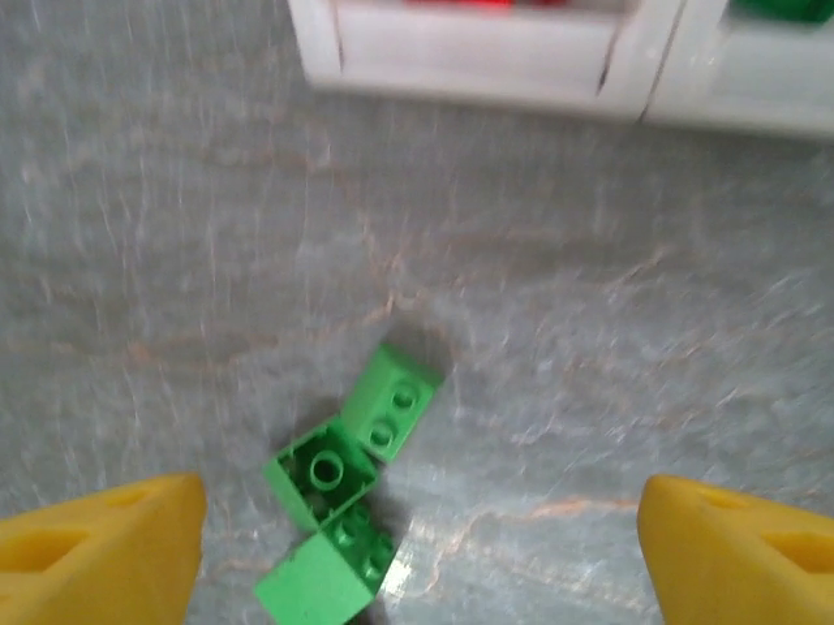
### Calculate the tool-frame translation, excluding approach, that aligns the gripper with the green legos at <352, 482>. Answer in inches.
You'd move 1.1 in left and 3.2 in down.

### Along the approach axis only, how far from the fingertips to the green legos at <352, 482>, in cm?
Roughly 8.6 cm ahead of the tips.

